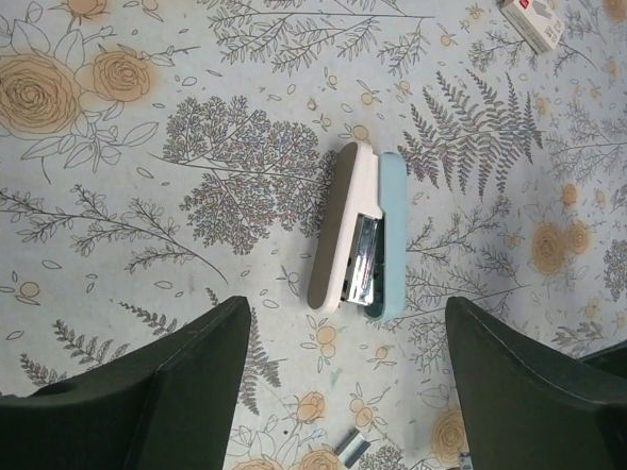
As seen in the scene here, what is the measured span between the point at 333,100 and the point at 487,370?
22.7cm

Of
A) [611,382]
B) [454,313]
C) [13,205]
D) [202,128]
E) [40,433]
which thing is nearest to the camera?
[40,433]

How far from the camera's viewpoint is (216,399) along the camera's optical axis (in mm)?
115

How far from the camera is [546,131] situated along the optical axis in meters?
0.375

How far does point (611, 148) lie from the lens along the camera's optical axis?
0.411 metres

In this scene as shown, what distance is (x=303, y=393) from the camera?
0.276 metres

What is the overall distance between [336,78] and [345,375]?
191mm

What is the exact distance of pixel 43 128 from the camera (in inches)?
9.14

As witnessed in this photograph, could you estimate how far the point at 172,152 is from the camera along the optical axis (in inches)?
10.03

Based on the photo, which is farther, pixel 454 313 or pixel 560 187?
pixel 560 187

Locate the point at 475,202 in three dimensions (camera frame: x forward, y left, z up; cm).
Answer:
(33.8, -12.3, 2.5)

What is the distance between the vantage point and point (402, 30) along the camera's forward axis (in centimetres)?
32.0

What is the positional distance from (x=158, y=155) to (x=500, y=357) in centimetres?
21.2

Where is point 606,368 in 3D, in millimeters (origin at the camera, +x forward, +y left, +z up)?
(239, -164, -75)

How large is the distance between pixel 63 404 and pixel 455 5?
37.0 centimetres

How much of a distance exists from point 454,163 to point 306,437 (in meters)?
0.214

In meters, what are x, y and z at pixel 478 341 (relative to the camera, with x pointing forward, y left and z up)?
(0.109, -0.041, -0.026)

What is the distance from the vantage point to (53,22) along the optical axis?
23.6 cm

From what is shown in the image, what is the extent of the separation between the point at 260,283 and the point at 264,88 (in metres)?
0.115

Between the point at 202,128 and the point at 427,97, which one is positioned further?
the point at 427,97

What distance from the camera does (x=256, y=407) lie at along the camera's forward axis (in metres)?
0.264

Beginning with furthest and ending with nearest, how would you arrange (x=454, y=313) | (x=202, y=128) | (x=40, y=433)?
1. (x=202, y=128)
2. (x=454, y=313)
3. (x=40, y=433)
